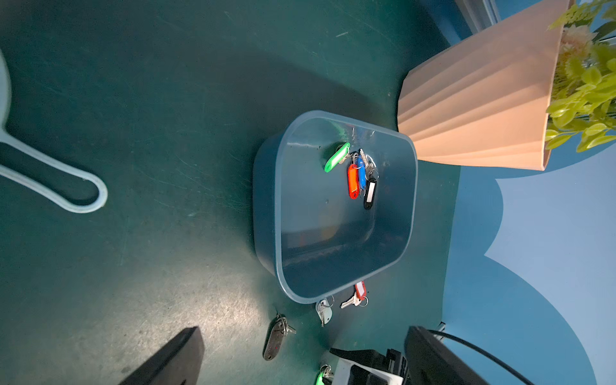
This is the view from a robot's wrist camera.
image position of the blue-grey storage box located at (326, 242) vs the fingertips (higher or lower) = higher
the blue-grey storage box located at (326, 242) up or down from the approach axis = down
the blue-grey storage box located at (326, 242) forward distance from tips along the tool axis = 18.1 cm
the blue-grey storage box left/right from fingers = 3.0 cm to the right
